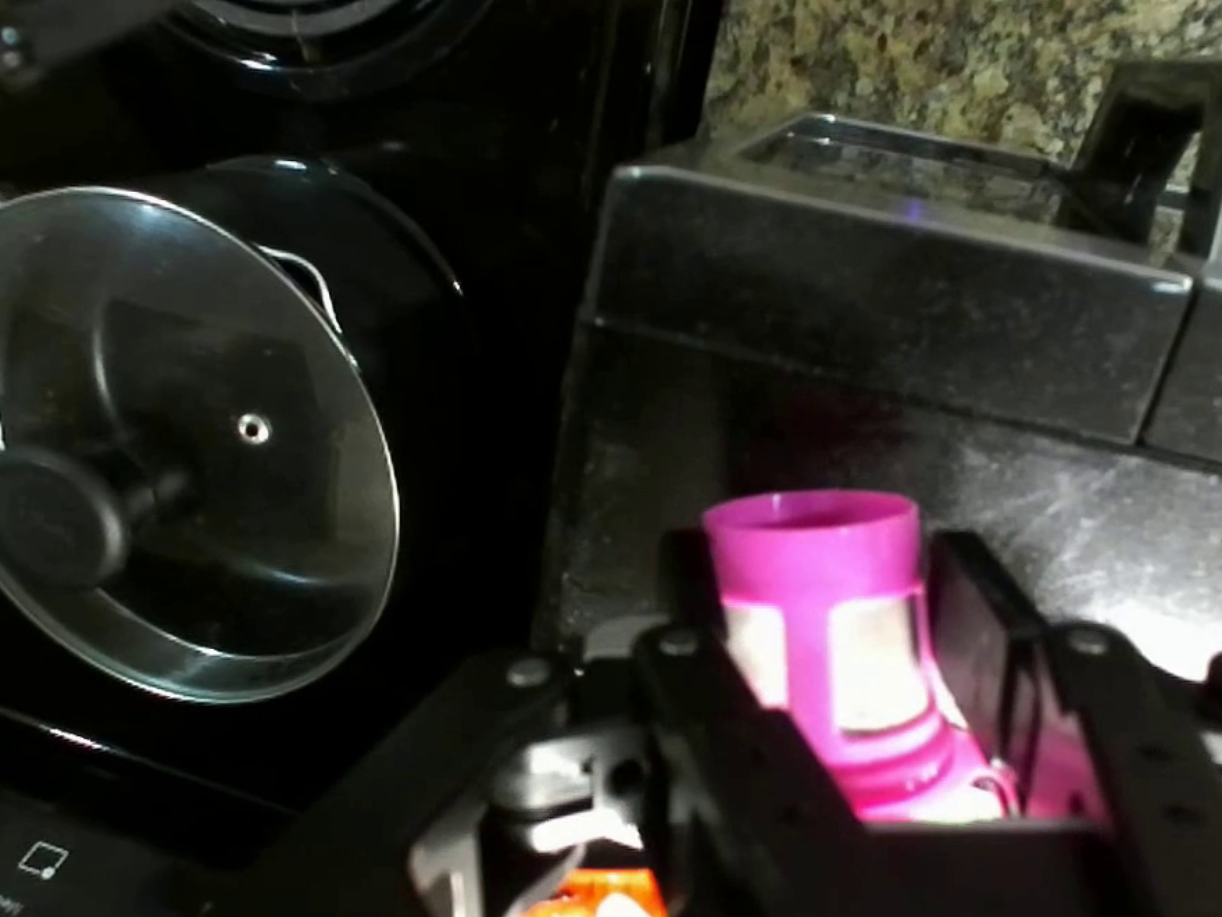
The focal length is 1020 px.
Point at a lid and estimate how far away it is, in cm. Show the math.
Pixel: (147, 421)
Opposite edges: (36, 195), (273, 693)
Apparent span = √((273 − 36)² + (693 − 195)²) = 552 px
Real span ≈ 20.1 cm
Distance from the camera = focal length × real span / apparent span = 1020 × 20.1 / 552 = 37.1 cm
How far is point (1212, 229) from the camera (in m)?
0.187
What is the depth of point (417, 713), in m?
0.112
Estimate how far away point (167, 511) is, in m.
0.361
